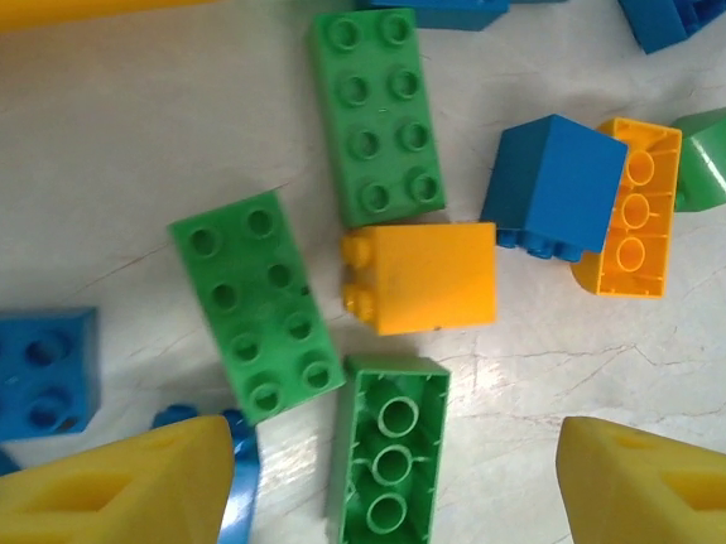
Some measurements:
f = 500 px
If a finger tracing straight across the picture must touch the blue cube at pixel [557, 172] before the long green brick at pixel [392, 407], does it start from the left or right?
right
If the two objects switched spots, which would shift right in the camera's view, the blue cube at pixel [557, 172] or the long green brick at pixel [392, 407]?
the long green brick
